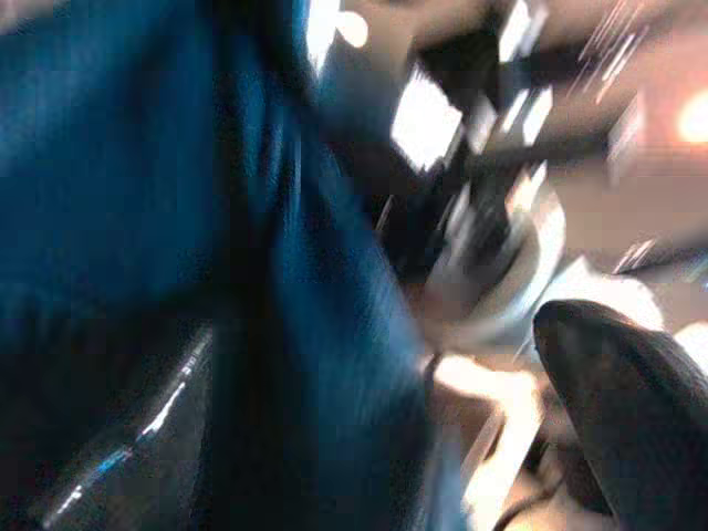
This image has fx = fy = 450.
How far is the spot at pixel (229, 373) from me, looking through this camera?
Answer: Somewhere near 0.080 m.
How far into the scene is the spot at pixel (170, 466), counting from the camera?
Answer: Roughly 0.066 m.
Give me the direct distance from the spot at pixel (170, 466) to the spot at pixel (620, 434).
Answer: I'd say 0.069 m.
